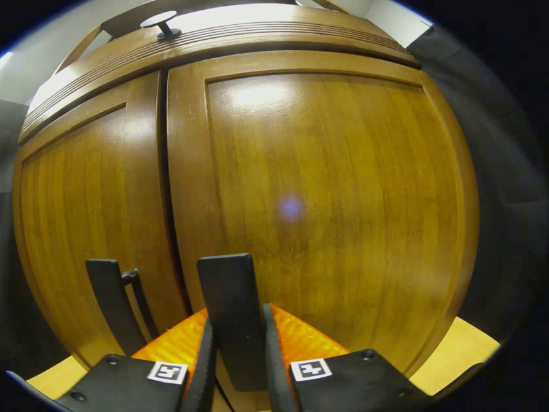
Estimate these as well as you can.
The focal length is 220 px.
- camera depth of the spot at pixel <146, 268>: 128 millimeters
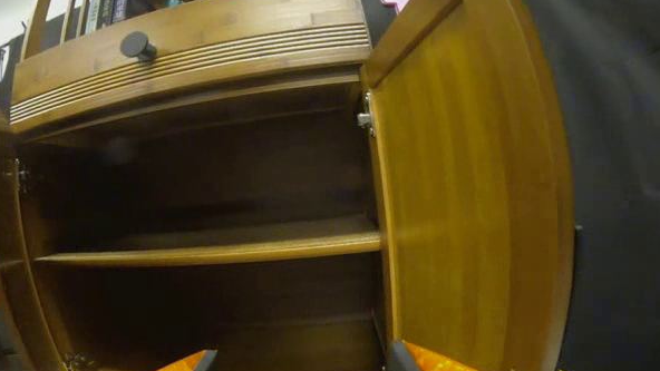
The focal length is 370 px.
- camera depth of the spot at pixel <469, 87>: 171 millimeters
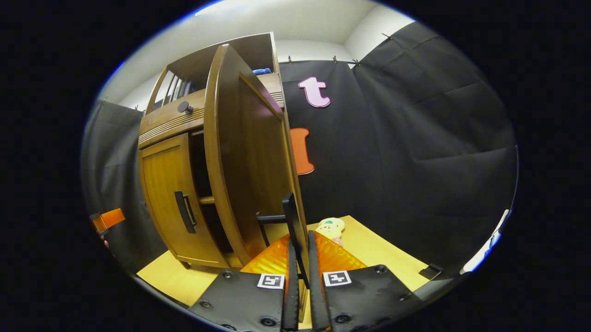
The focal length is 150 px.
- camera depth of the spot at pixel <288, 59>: 867 millimeters
